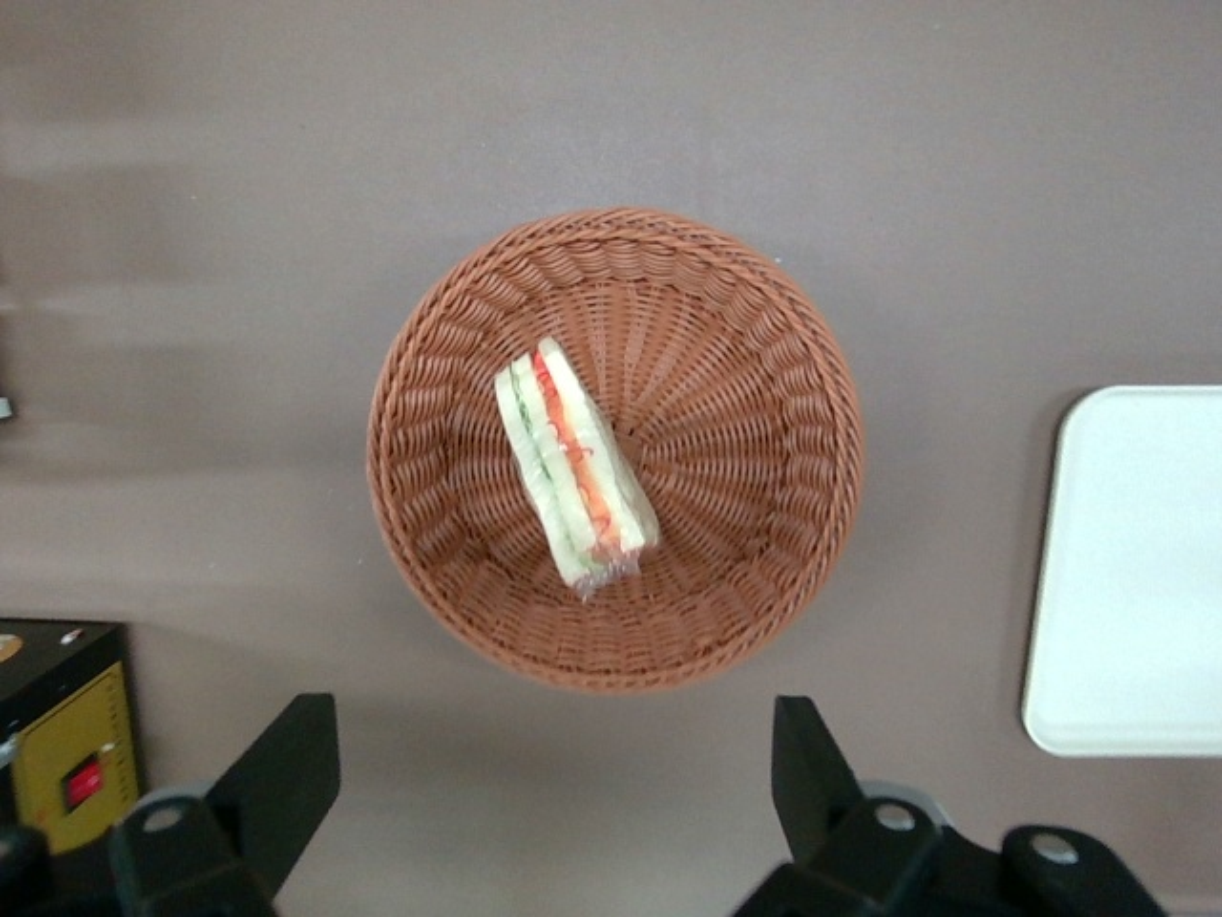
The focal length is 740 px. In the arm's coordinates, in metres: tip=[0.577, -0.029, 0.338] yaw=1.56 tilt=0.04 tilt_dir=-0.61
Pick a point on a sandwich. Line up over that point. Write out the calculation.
Sandwich: at (575, 470)
Where the gripper would land: (599, 482)
Offset right in the picture ≈ -0.013 m
Offset up in the picture ≈ 0.005 m
Picture right, in the arm's axes = (cos(yaw), sin(yaw)) = (cos(1.56), sin(1.56)) = (0.011, 1.000)
Picture up, in the arm's axes = (-sin(yaw), cos(yaw)) = (-1.000, 0.011)
Move = offset right · picture right + offset up · picture up = -0.013 · (0.011, 1.000) + 0.005 · (-1.000, 0.011) = (-0.005, -0.013) m
Goal = tip + move = (0.577, -0.029) + (-0.005, -0.013) = (0.572, -0.042) m
Length of the move = √((-0.005)² + (-0.013)²) = 0.014 m
Lined up before moving (within 0.02 m)? 0.014 < 0.02, so yes
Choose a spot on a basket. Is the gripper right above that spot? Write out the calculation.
Basket: at (764, 556)
Where the gripper would land: (599, 482)
Offset right in the picture ≈ 0.103 m
Offset up in the picture ≈ -0.068 m
Picture right, in the arm's axes = (cos(yaw), sin(yaw)) = (cos(1.56), sin(1.56)) = (0.011, 1.000)
Picture up, in the arm's axes = (-sin(yaw), cos(yaw)) = (-1.000, 0.011)
Move = offset right · picture right + offset up · picture up = 0.103 · (0.011, 1.000) + (-0.068) · (-1.000, 0.011) = (0.069, 0.102) m
Goal = tip + move = (0.577, -0.029) + (0.069, 0.102) = (0.646, 0.073) m
Length of the move = √(0.069² + 0.102²) = 0.123 m
Lined up (within 0.02 m)? 0.123 ≥ 0.02, so no
